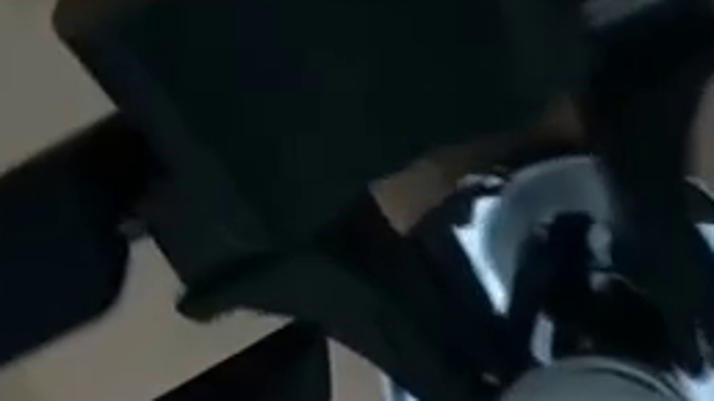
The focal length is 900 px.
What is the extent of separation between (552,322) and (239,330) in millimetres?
107

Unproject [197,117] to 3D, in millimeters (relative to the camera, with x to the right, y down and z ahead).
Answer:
(-20, -11, 121)

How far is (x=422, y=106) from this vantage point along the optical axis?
121 mm

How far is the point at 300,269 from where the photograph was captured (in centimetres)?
16.9

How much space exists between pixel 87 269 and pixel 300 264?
3.6cm

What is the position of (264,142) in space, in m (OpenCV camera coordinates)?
(-0.012, -0.008, 0.123)

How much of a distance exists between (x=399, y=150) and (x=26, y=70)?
183 mm

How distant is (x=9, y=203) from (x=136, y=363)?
0.138 meters

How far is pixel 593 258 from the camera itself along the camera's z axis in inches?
8.34

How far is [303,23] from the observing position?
4.62 inches

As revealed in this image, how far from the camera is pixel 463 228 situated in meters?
0.224

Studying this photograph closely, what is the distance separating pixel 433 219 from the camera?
222 millimetres

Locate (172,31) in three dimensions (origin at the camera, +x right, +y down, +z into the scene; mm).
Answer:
(-23, -21, 117)

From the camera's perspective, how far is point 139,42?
11.7 centimetres

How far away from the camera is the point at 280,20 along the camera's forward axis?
11.7 cm

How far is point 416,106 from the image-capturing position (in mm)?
121

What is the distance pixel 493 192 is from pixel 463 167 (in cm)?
1.5
